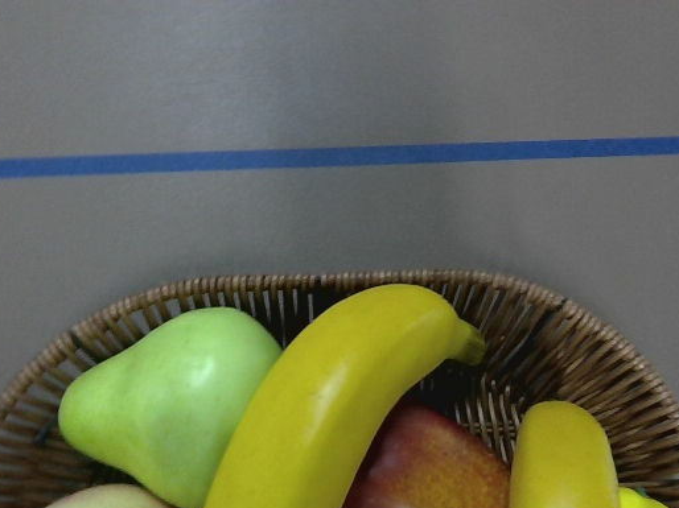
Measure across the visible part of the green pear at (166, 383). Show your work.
Real span ≈ 6.5 cm
Opposite edges: (123, 470), (204, 309)
Apparent span = √((204 − 123)² + (470 − 309)²) = 180 px
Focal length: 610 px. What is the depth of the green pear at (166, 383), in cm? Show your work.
Distance from the camera = focal length × real span / apparent span = 610 × 6.5 / 180 = 22.0 cm
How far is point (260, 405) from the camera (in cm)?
18.6
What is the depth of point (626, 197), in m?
0.315
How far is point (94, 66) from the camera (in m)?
0.314
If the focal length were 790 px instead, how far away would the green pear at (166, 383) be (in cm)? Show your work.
Distance from the camera = focal length × real span / apparent span = 790 × 6.5 / 180 = 28.5 cm
